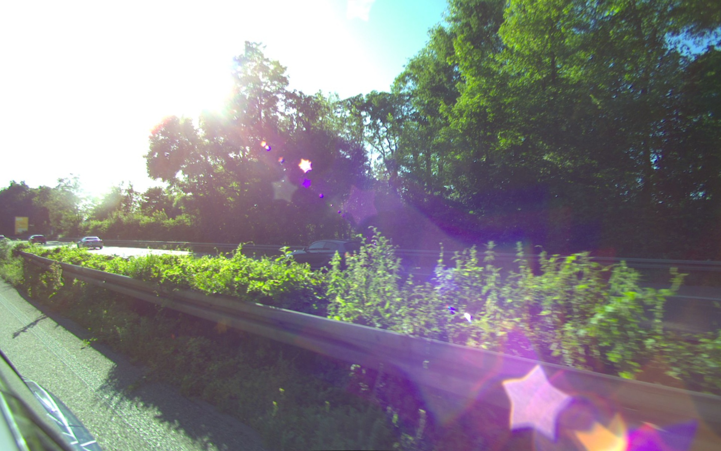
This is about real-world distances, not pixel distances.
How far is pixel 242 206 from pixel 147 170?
10000mm

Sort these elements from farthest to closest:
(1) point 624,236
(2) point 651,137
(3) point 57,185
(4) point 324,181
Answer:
1. (3) point 57,185
2. (4) point 324,181
3. (1) point 624,236
4. (2) point 651,137

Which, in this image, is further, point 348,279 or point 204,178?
point 204,178

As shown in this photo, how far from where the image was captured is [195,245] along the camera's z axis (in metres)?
37.5

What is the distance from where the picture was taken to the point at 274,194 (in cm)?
2839

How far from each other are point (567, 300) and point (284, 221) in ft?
69.0

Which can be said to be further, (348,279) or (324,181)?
(324,181)

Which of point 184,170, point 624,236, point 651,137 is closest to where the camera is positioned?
point 651,137

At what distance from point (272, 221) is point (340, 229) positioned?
5.37 metres

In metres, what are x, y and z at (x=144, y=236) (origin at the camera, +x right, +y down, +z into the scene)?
(-26.39, 1.55, 46.97)

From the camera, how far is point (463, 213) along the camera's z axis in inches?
754

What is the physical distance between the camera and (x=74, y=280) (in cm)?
856

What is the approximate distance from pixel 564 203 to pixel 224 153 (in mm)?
26978

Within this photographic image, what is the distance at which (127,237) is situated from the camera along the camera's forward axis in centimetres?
5040

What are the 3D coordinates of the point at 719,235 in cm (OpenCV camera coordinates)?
(1261, 39, 1295)

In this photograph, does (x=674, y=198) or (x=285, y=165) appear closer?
(x=674, y=198)

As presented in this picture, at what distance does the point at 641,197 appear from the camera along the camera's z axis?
1475 cm

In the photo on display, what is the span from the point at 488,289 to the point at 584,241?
22.7ft

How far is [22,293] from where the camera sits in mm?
9357

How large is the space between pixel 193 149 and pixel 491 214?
80.3 ft

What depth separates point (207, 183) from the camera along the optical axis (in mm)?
37452

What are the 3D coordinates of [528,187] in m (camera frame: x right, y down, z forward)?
(7.81, -1.59, 16.87)

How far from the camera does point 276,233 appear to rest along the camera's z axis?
93.1 ft
